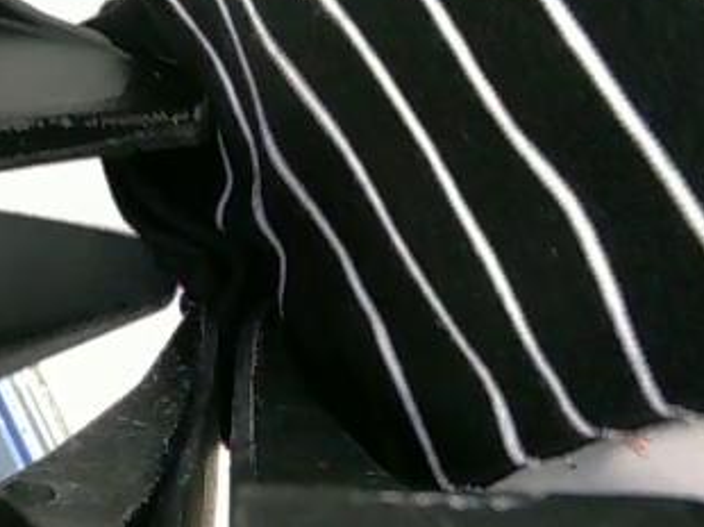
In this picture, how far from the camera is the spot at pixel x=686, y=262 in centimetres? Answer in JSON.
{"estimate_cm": 7.8}

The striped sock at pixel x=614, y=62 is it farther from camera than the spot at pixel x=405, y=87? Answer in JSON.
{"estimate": false}

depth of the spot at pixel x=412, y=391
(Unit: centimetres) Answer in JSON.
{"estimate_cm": 11.6}

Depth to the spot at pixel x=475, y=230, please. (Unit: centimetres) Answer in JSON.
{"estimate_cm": 9.8}

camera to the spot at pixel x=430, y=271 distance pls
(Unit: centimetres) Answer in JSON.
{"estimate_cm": 10.6}

